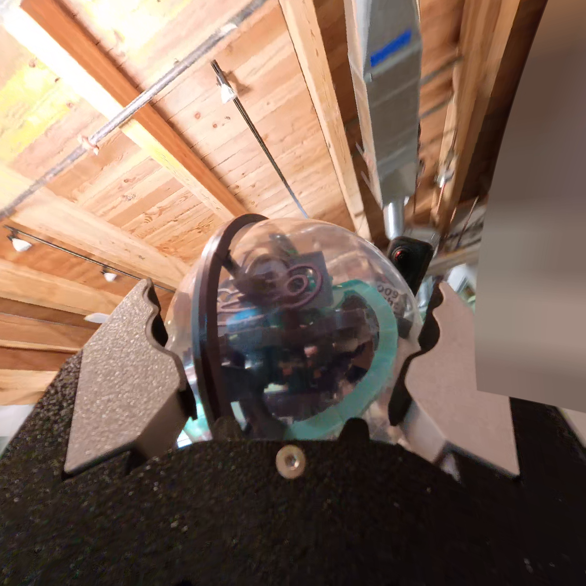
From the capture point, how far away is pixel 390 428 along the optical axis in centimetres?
12.0

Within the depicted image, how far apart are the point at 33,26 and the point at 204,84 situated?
36.05 inches

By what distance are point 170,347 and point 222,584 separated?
9.6cm

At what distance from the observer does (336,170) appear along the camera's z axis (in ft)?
8.67

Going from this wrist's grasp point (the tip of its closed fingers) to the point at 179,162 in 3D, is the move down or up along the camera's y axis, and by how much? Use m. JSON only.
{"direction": "up", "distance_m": 1.002}

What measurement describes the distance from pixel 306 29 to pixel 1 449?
26.384 feet

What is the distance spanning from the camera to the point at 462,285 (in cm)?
425.1

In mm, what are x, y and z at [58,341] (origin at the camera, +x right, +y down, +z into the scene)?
(-3742, 777, 3922)

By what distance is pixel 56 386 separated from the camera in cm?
6.9

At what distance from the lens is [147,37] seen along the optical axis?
155.3 centimetres

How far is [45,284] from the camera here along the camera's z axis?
297.1 cm

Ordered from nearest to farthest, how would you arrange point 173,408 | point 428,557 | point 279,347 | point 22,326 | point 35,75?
1. point 428,557
2. point 173,408
3. point 279,347
4. point 35,75
5. point 22,326

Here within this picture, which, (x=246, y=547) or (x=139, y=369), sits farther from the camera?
(x=139, y=369)

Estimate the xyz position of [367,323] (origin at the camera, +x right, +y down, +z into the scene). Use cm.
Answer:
(3.8, 1.6, 12.6)

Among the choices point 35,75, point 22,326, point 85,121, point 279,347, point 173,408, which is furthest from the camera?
point 22,326

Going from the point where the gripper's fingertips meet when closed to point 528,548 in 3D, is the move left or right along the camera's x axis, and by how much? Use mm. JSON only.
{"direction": "right", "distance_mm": 41}

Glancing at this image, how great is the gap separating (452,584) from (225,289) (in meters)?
0.11

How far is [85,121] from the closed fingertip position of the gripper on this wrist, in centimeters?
262.0

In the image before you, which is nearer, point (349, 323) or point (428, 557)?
point (428, 557)

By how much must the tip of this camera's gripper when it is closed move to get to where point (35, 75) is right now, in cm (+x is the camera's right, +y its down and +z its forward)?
(-164.9, -137.7, 142.1)

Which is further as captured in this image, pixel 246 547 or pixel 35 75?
pixel 35 75

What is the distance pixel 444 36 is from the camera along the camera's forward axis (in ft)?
6.43

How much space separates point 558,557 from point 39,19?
7.221 feet

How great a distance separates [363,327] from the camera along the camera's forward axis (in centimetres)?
12.5

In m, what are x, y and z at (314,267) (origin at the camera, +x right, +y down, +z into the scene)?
(0.012, -0.013, 0.131)

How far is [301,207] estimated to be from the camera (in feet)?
10.10
